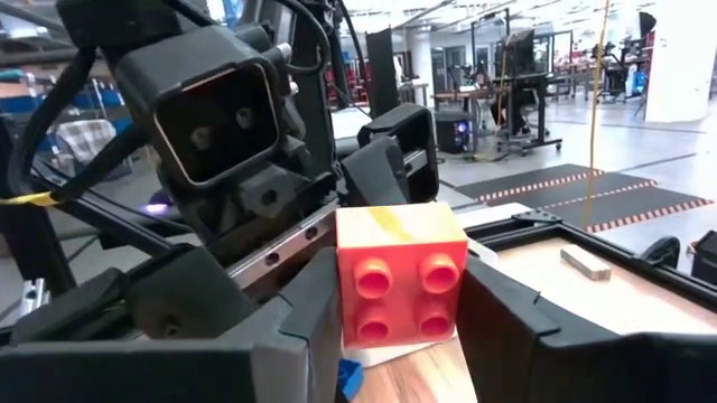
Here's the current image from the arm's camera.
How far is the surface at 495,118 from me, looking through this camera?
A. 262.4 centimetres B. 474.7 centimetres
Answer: B
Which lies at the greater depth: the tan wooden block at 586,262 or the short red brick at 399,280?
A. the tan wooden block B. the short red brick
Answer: A
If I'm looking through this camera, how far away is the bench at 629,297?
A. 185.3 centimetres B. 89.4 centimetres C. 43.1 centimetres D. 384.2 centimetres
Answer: C
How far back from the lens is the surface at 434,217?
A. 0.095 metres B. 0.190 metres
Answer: A
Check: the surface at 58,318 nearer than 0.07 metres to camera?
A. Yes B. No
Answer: B
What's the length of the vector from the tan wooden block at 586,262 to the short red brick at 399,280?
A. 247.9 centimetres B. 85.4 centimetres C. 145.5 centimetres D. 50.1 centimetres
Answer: D
